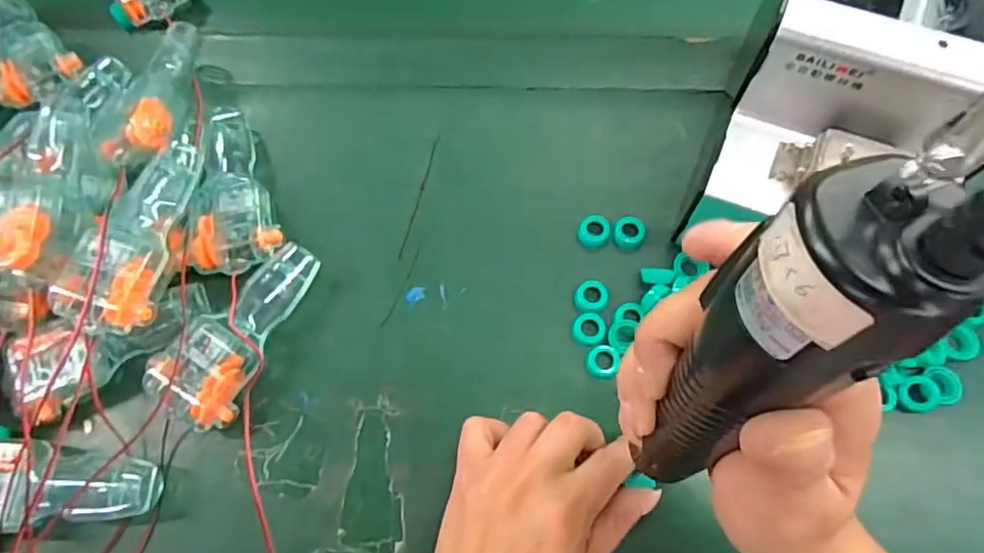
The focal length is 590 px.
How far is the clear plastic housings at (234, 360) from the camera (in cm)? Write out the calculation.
Edge pixels: (293, 242), (190, 424)
Physical span ~ 13.2 cm
Span in pixels = sqrt((293 - 190)**2 + (424 - 242)**2) = 209 px
Depth = focal length * physical span / span in pixels = 590 * 13.2 / 209 = 37.3 cm
